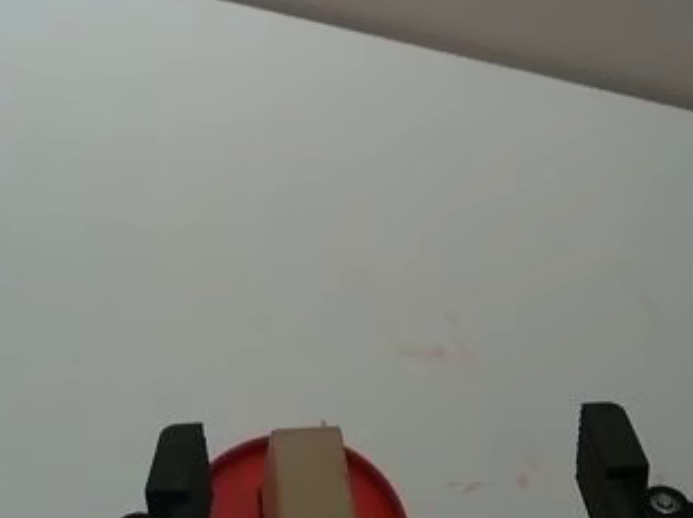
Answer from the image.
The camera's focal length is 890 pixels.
Estimate the distance that separates point 108,400 and point 407,362. (in millimetres)
Answer: 102 mm
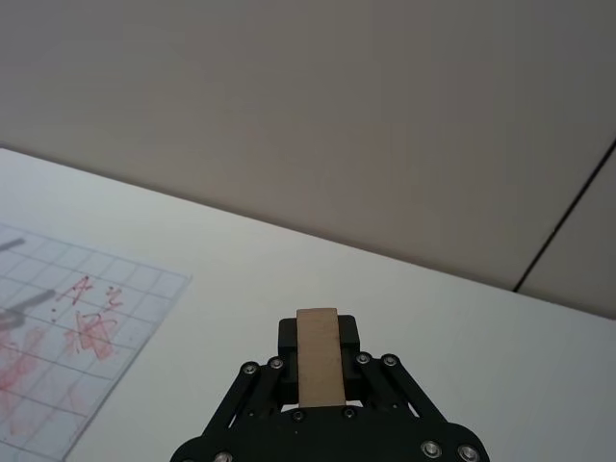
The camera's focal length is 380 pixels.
Estimate the distance that separates the stamp @ 318,357 and point 138,406. (in millimetres)
Answer: 214 mm
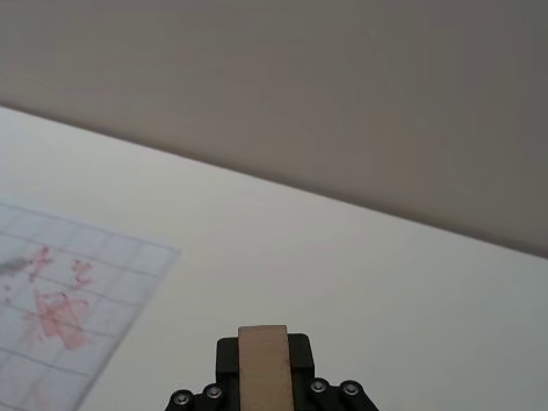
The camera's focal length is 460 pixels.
Estimate the distance that separates the stamp @ 264,387 and point 489,399. (in millimetres)
Answer: 200 mm
